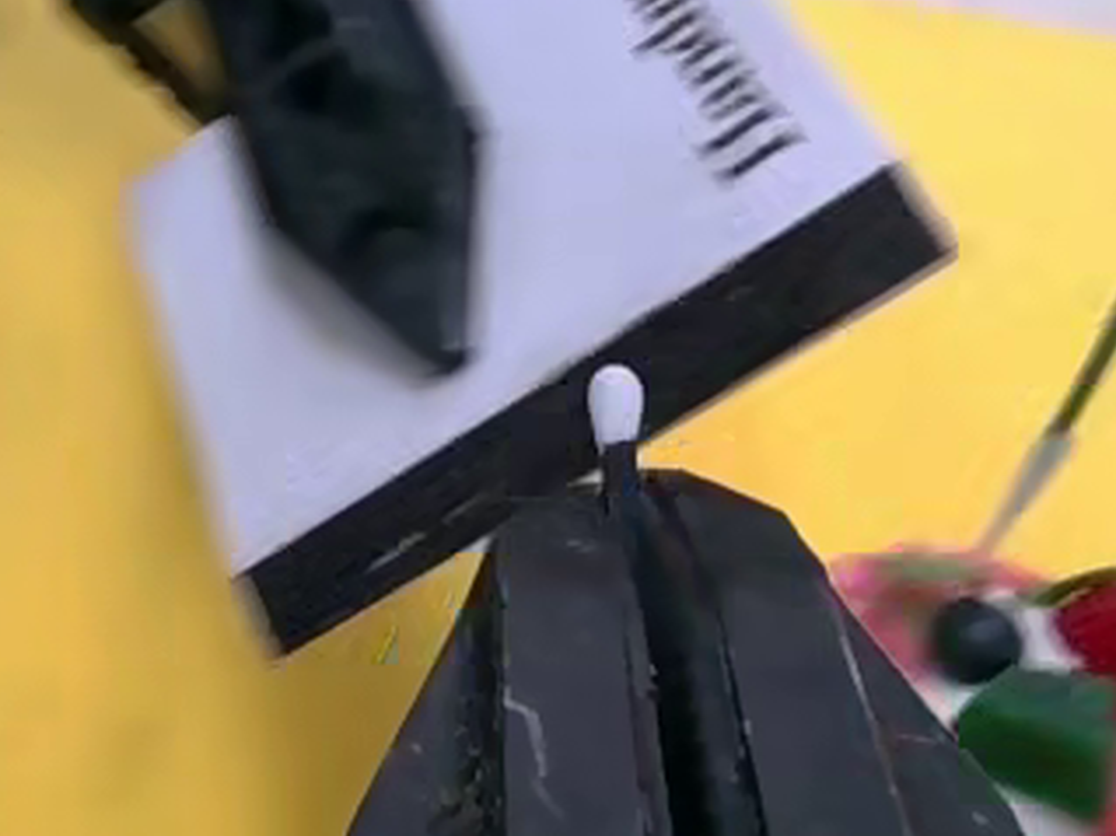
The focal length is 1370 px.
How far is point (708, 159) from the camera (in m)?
0.149
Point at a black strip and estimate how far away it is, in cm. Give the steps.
Position in the image: (865, 243)
Edge pixels: (264, 607), (920, 211)
Size in the image = √((920 − 264)² + (607 − 211)²) = 766 px
True size ≈ 8.2 cm
Depth = focal length × true size / size in the image = 1370 × 8.2 / 766 = 14.7 cm
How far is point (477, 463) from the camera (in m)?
0.147
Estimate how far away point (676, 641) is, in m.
0.078
